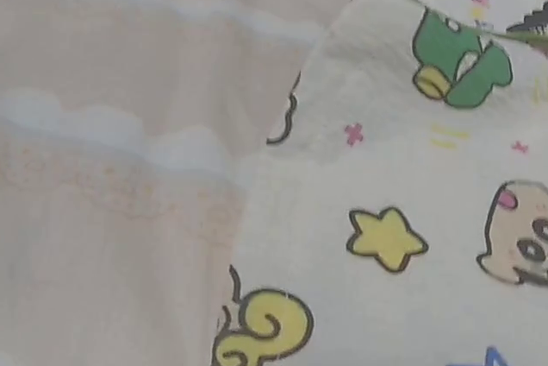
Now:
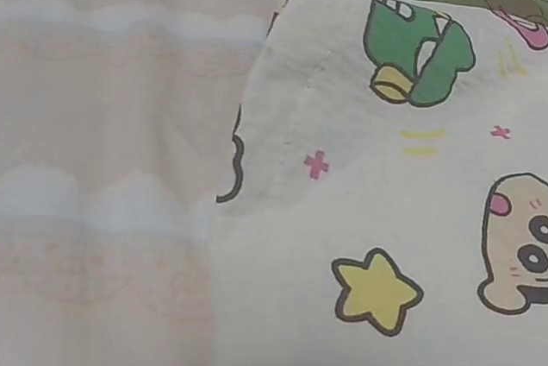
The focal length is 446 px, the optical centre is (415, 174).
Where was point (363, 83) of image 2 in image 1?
[406, 76]
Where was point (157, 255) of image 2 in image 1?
[199, 193]
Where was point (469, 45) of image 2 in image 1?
[507, 64]
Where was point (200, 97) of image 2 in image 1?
[259, 78]
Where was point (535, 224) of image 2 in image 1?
[538, 223]
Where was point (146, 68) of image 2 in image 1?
[217, 48]
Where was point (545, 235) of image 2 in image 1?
[546, 235]
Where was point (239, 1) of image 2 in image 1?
[306, 8]
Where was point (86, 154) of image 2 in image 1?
[154, 105]
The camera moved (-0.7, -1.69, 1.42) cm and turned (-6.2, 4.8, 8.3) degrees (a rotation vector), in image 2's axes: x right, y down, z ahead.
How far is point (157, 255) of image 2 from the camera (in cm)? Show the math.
Same point in image 1: (199, 193)
Lens distortion: too large to triangulate
Estimated depth ≈ 9.5 cm
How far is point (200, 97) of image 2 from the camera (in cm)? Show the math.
Same point in image 1: (259, 78)
Lens distortion: too large to triangulate
Estimated depth ≈ 12.8 cm
